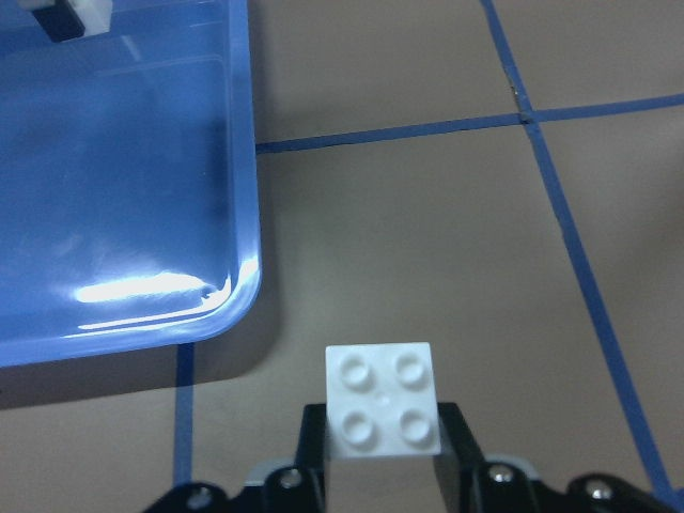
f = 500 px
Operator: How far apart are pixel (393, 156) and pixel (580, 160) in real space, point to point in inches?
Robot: 4.9
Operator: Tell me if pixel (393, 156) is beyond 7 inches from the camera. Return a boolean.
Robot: True
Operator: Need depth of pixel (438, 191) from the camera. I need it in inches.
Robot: 12.9
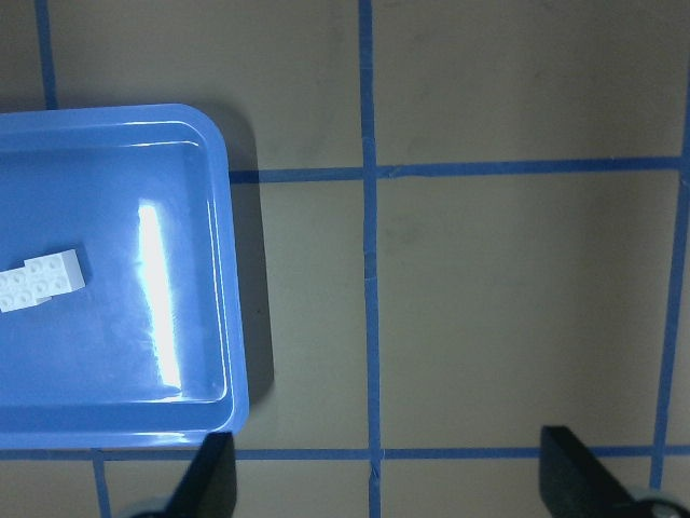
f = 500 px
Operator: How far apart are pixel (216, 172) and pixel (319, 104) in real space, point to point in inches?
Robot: 3.7
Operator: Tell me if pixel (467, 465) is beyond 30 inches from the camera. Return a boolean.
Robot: False
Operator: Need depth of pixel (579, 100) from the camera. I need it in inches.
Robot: 14.5
